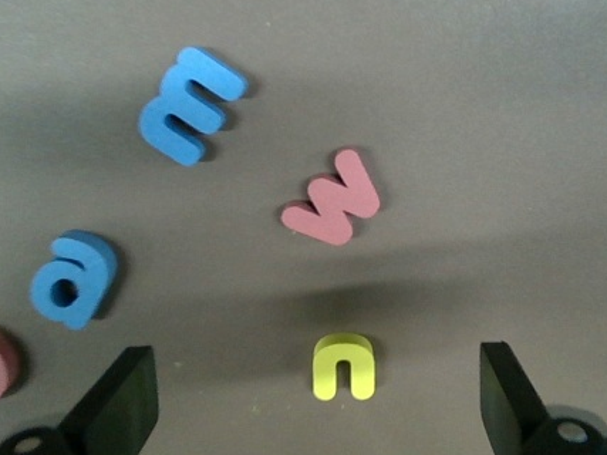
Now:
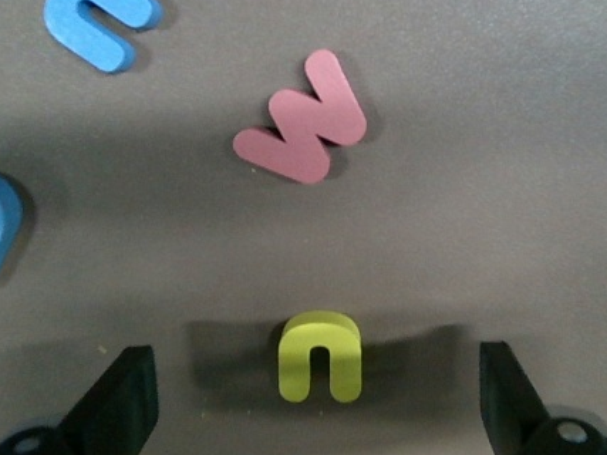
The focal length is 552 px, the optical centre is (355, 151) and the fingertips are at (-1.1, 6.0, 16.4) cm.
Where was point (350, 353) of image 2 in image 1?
[366, 364]
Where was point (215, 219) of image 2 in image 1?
[265, 268]
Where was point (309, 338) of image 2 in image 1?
[334, 355]
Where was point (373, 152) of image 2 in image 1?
[385, 217]
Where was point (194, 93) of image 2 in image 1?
[250, 177]
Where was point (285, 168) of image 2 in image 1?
[319, 234]
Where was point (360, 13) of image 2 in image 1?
[375, 117]
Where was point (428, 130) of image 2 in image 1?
[425, 201]
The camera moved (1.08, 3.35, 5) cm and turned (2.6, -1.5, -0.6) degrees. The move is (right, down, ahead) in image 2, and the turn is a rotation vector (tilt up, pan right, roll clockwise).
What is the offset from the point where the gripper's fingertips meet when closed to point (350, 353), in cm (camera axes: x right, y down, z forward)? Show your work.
In image 1: (366, 364)
Lens distortion: small
Without the rotation = (366, 364) rotated by (-2.6, 1.5, 0.6) degrees = (378, 394)
Disparity in y = 394 − 353 = 41 px
Pixels from centre = 394 − 151 = 243 px
Depth = (focal length × move down − pixels from centre × move ahead) ÷ disparity = (552 × 3.35 − 243 × 5) ÷ 41 = (1849.2 − 1215) ÷ 41 = 634.2 ÷ 41 = 15.5 cm
Right of the camera = (x − centre x) × depth ÷ focal length = (350 − 355) × 15.5 ÷ 552 = -0.1 cm
Down from the camera = (y − centre y) × depth ÷ focal length = (353 − 151) × 15.5 ÷ 552 = 5.7 cm
From the fingertips = (right, down, depth) − fingertips = (-0.1, 5.7, 15.5) − (-1.1, 6.0, 16.4) = (1.0, -0.3, -0.9) cm
Would closing now pinch that exact spot? yes
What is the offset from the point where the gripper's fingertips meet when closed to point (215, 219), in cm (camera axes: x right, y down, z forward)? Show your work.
In image 1: (265, 268)
Lens distortion: small
Without the rotation = (265, 268) rotated by (-2.6, 1.5, 0.6) degrees = (278, 293)
Disparity in y = 293 − 219 = 74 px
Pixels from centre = 293 − 151 = 142 px
Depth = (focal length × move down − pixels from centre × move ahead) ÷ disparity = (552 × 3.35 − 142 × 5) ÷ 74 = (1849.2 − 710) ÷ 74 = 1139.2 ÷ 74 = 15.4 cm
Right of the camera = (x − centre x) × depth ÷ focal length = (215 − 355) × 15.4 ÷ 552 = -3.9 cm
Down from the camera = (y − centre y) × depth ÷ focal length = (219 − 151) × 15.4 ÷ 552 = 1.9 cm
From the fingertips = (right, down, depth) − fingertips = (-3.9, 1.9, 15.4) − (-1.1, 6.0, 16.4) = (-2.8, -4.1, -1.0) cm
Would closing now pinch that exact spot? no
